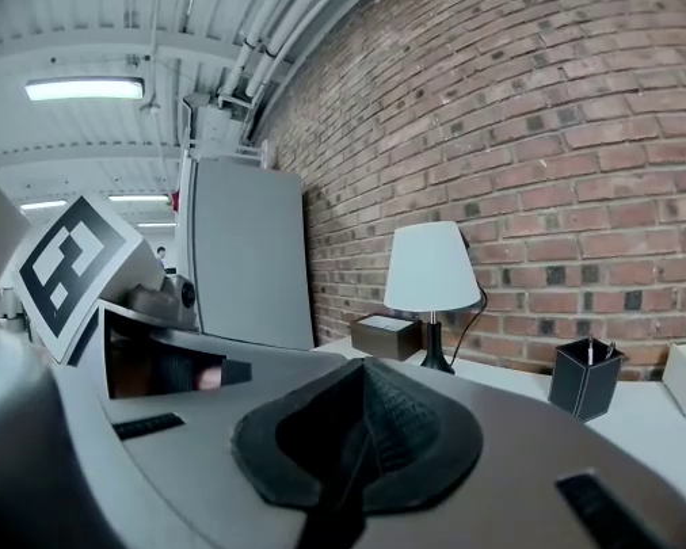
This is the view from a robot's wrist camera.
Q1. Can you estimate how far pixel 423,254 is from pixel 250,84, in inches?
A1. approximately 76.3 in

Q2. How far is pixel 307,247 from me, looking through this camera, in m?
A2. approximately 1.142 m

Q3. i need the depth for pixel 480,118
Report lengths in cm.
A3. approximately 37.2 cm

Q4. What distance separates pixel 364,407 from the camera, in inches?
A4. approximately 4.1 in

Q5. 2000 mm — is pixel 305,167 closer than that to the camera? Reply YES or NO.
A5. YES

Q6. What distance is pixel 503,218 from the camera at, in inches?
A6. approximately 15.2 in

